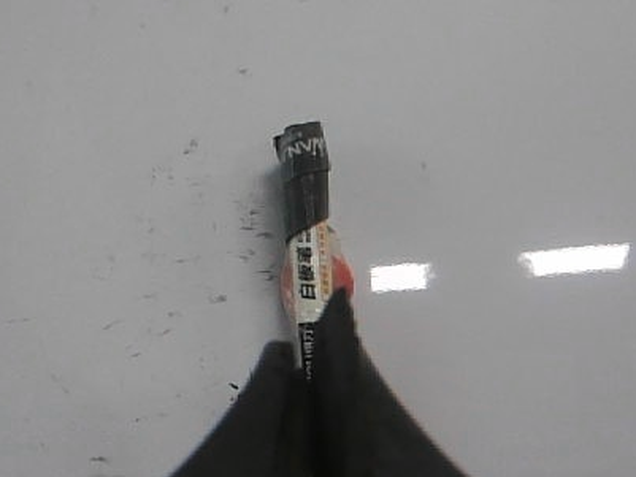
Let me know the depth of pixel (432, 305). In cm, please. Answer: 33.4cm
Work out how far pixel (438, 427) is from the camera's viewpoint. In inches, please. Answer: 13.0in
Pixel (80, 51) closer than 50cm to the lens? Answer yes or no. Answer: yes
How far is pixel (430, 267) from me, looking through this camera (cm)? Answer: 33.6cm
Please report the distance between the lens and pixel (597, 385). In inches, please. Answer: 13.0in
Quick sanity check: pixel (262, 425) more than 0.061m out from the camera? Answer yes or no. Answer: yes
